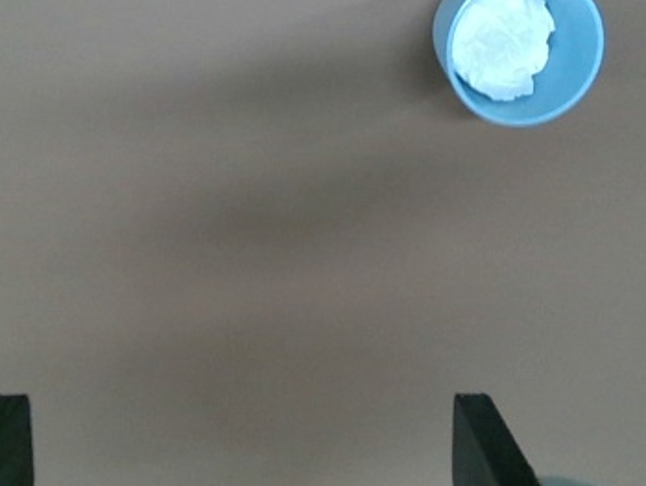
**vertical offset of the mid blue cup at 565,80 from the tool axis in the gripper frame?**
up 7.4cm

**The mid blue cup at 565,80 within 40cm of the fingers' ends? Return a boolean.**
true

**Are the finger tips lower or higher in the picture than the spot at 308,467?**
higher

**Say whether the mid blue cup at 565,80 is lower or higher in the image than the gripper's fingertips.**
higher

